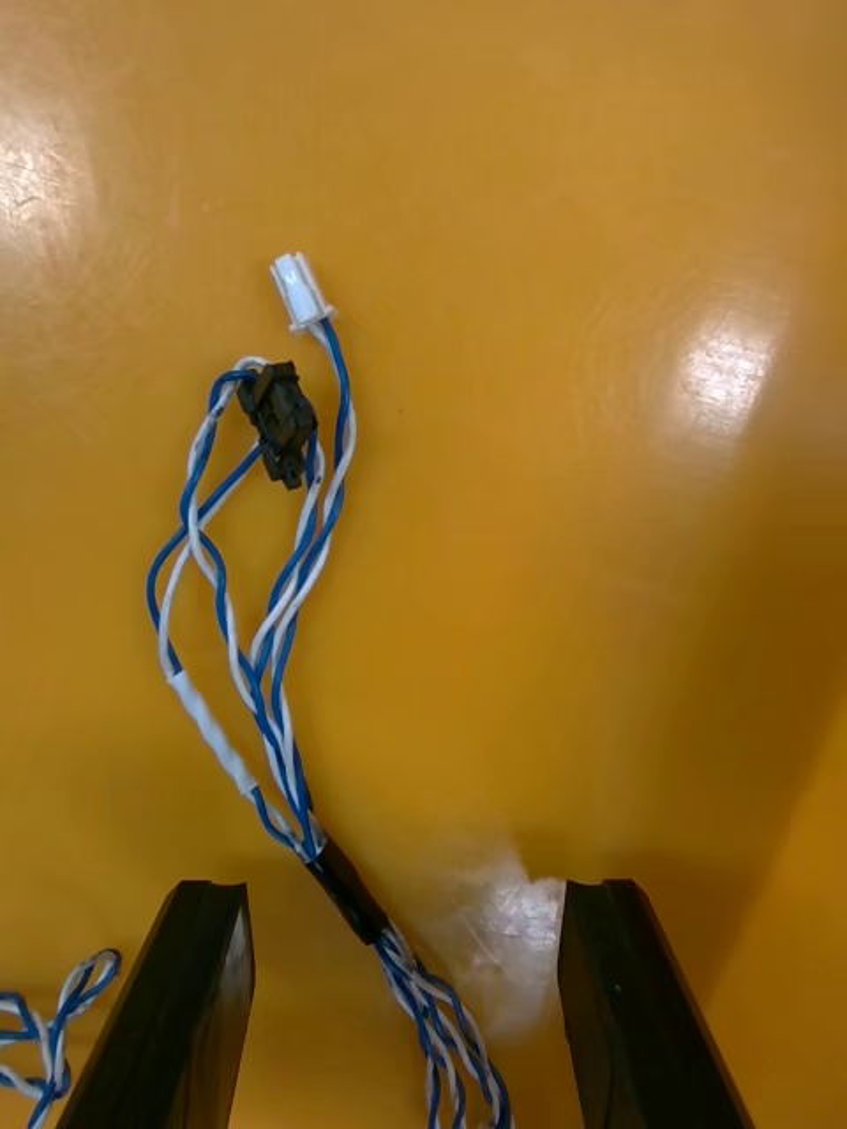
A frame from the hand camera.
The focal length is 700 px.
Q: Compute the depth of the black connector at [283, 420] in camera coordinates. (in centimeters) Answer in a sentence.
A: The estimated depth of the black connector at [283, 420] from the camera is 8.3 centimeters.
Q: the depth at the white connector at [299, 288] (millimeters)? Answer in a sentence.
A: In camera coordinates, the white connector at [299, 288] has a depth of 83 millimeters.
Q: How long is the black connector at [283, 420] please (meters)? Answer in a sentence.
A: Based on the photo, the length of the black connector at [283, 420] is estimated at 0.013 meters.
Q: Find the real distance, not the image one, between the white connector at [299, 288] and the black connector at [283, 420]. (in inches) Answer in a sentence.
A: The estimated distance from the black connector at [283, 420] to the white connector at [299, 288] is 0.6 inches.
